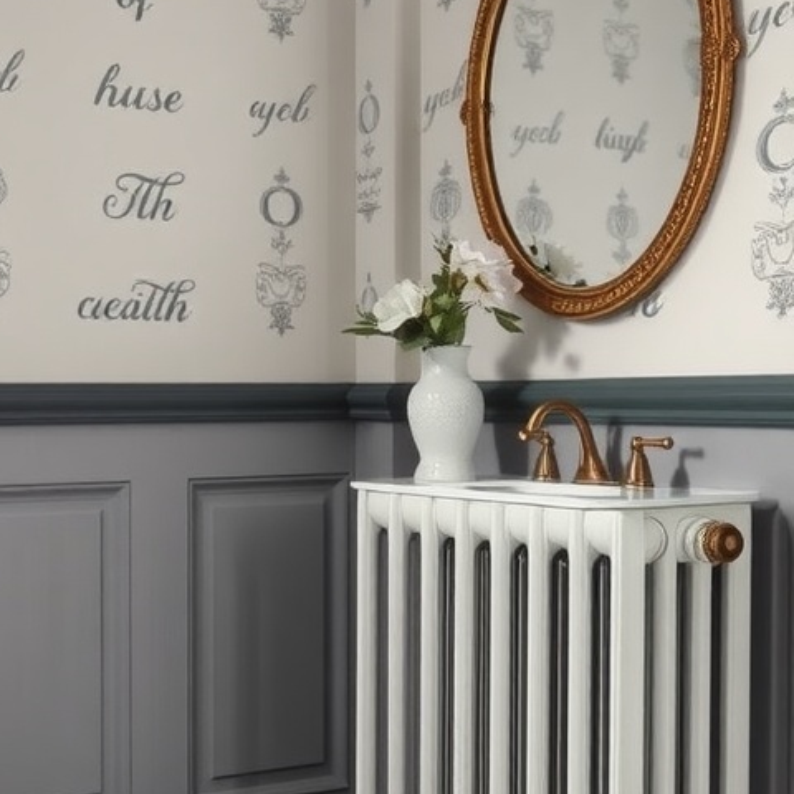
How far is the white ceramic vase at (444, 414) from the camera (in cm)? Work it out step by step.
Opposite edges: (444, 346), (444, 483)
Real size ≈ 21.0 cm
Size in pixels = 483 - 346 = 137 px
Focal length ≈ 1690 px
Depth = focal length × real size / size in pixels = 1690 × 21.0 / 137 = 259.1 cm
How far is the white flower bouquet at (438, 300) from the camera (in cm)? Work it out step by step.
Opposite edges: (347, 328), (521, 289)
Real size ≈ 27.4 cm
Size in pixels = √((521 - 347)² + (328 - 289)²) = 178 px
Depth = focal length × real size / size in pixels = 1690 × 27.4 / 178 = 260.1 cm
